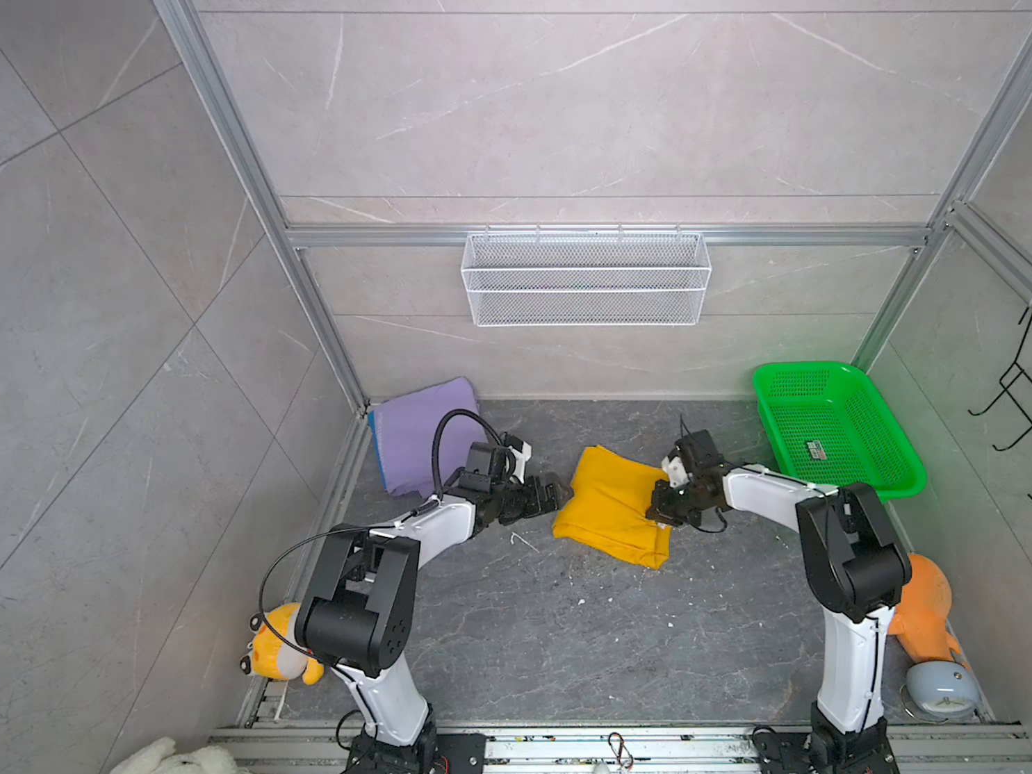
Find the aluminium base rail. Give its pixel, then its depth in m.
(518, 761), 0.762 m
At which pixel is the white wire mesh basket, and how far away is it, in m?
(504, 285), 0.900 m
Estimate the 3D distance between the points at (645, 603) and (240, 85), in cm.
105.4
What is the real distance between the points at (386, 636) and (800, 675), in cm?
68.0
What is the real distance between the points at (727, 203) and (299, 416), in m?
0.92
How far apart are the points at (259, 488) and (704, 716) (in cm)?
82.3
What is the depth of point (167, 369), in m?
0.69
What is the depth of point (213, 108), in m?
0.76
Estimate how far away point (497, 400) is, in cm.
123.7
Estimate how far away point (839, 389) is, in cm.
116.9
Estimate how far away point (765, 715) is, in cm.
79.7
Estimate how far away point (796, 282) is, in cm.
103.1
